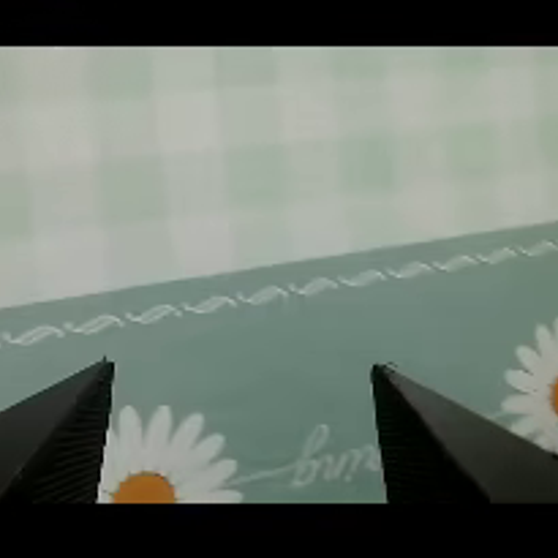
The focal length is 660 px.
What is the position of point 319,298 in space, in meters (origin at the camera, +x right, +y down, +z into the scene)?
(0.026, 0.012, 0.416)

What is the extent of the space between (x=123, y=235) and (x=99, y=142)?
0.055m

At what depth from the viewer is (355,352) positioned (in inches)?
16.67

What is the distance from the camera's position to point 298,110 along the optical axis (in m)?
0.411

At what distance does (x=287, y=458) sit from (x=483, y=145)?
0.813 ft

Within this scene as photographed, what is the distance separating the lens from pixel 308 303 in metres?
0.414

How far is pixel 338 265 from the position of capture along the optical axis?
0.420 m

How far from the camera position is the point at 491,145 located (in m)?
0.455

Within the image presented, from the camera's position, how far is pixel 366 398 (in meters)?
0.425

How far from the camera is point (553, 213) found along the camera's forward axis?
0.471 metres

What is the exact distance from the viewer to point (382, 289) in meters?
0.430

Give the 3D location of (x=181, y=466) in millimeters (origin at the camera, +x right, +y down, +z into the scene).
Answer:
(-58, 112, 386)

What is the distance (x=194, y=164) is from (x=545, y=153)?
251 millimetres

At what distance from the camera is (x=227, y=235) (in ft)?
1.301

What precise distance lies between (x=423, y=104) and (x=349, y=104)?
0.173 ft

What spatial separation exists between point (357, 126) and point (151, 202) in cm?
14.3

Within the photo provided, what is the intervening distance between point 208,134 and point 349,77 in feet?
0.332

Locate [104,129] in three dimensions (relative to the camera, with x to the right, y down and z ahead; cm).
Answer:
(-10.0, -8.7, 37.4)
